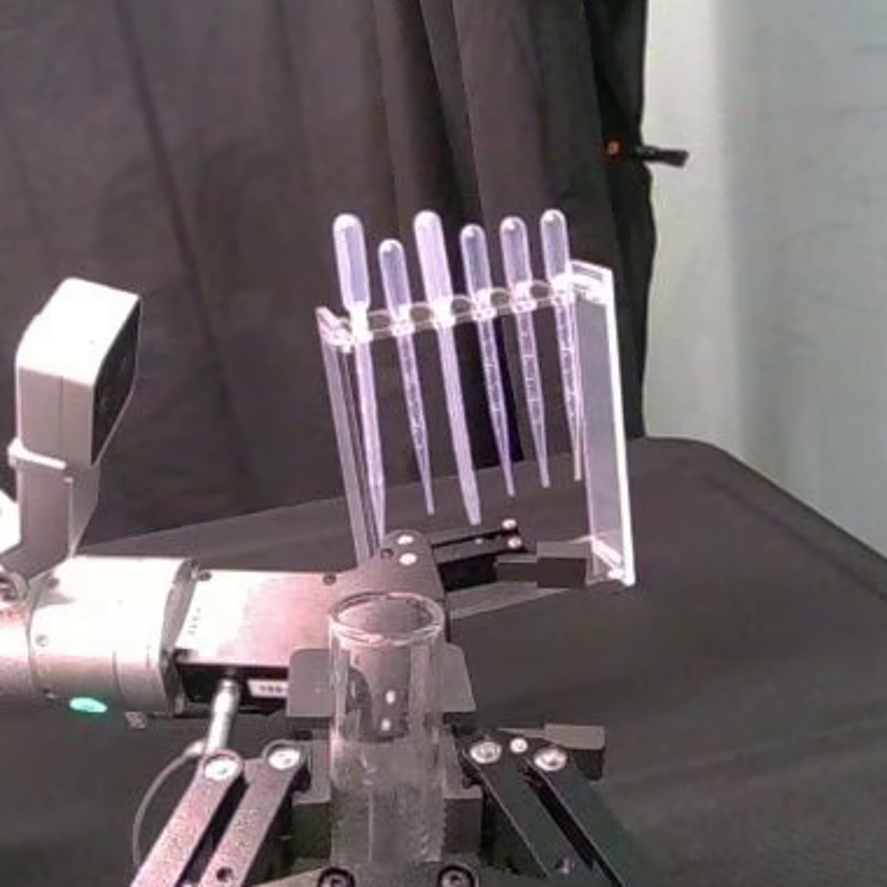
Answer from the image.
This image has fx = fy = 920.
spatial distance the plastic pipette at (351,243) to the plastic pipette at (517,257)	0.100 meters
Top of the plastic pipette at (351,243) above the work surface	0.248 meters
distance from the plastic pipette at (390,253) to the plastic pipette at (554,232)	0.096 meters
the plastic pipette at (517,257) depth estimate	0.517 meters
